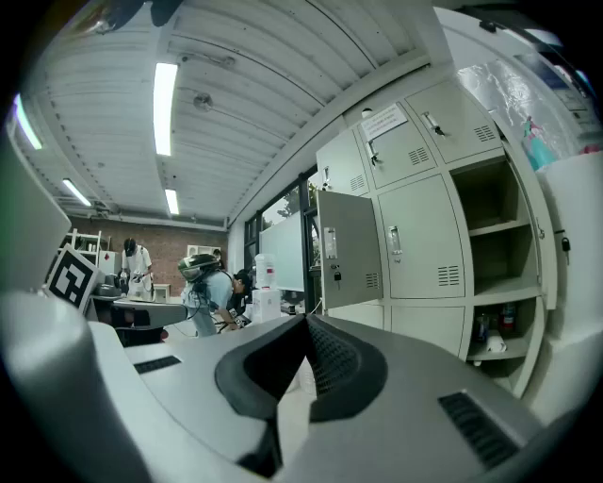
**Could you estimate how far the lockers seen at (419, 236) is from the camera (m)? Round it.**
About 0.43 m.

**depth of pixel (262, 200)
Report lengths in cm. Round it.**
About 324 cm.

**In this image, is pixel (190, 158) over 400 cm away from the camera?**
No.

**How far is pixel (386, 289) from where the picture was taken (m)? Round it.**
About 0.51 m.

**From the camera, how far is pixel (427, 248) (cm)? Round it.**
About 41 cm.

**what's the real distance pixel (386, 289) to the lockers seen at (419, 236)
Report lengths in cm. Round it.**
About 24 cm.

